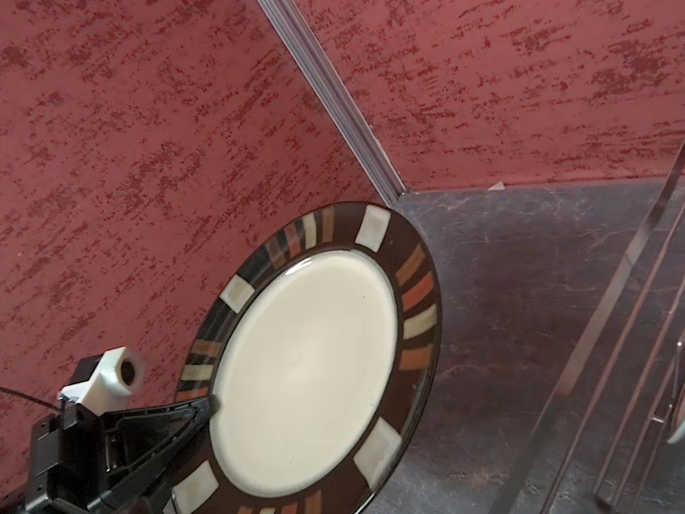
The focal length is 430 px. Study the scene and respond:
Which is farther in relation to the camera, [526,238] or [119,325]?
[119,325]

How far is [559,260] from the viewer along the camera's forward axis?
456mm

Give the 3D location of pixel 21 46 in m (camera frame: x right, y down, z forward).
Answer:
(-0.373, -0.226, 0.522)

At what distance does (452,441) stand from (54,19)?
2.077 ft

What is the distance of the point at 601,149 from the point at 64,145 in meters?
0.655

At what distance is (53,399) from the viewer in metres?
0.559

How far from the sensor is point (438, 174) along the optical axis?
73.9cm

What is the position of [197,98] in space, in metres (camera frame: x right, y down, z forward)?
(-0.207, -0.210, 0.632)

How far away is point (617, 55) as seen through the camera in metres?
0.420

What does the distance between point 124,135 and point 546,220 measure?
552 millimetres

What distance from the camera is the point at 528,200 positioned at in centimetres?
55.9

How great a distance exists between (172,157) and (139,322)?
223 mm

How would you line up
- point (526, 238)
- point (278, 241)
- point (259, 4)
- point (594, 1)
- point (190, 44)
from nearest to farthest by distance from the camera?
point (278, 241) → point (594, 1) → point (526, 238) → point (190, 44) → point (259, 4)

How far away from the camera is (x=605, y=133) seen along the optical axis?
0.486 m

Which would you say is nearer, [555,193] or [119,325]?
[555,193]

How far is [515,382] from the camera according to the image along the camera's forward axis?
15.12 inches

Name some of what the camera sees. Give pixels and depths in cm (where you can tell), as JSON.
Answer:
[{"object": "silver wire dish rack", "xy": [621, 280]}, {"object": "brown-rimmed beige plate", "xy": [308, 372], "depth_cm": 27.5}]

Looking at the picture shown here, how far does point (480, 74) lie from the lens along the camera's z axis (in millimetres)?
540
